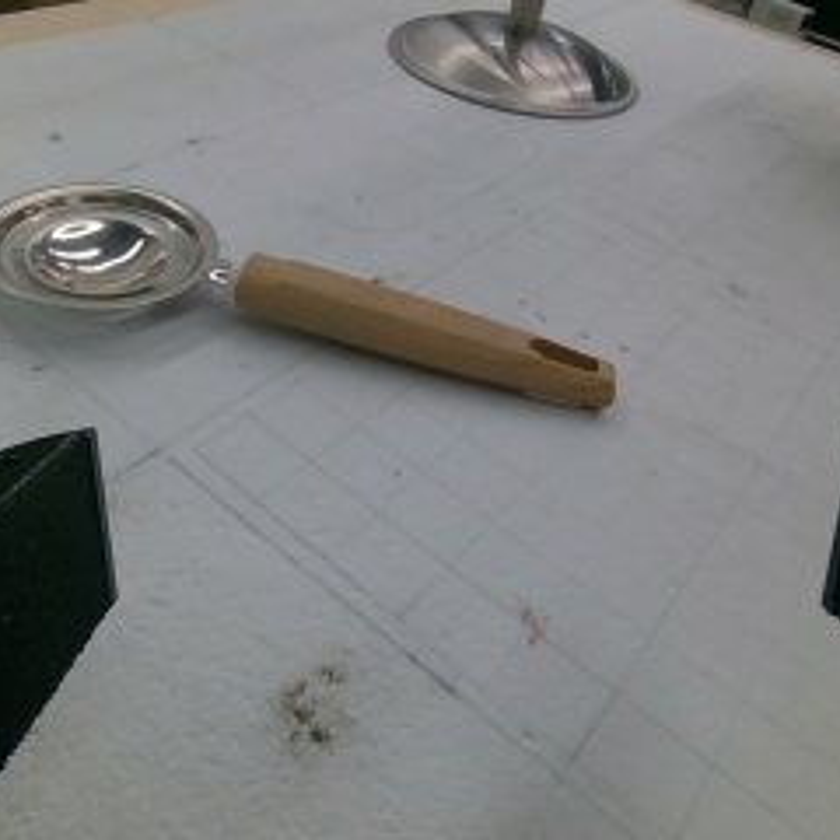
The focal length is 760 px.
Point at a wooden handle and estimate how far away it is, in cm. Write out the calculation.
Location: (323, 302)
Edge pixels: (239, 279), (613, 385)
Apparent span = √((613 − 239)² + (385 − 279)²) = 389 px
Actual span ≈ 11.7 cm
Depth = focal length × actual span / apparent span = 760 × 11.7 / 389 = 22.9 cm
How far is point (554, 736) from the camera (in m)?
0.159
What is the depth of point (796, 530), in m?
0.212
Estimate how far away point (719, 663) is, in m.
0.178
